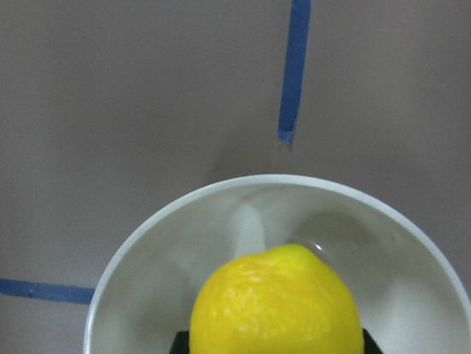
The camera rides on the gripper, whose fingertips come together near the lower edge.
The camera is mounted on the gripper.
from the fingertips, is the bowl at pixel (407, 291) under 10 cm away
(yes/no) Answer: yes
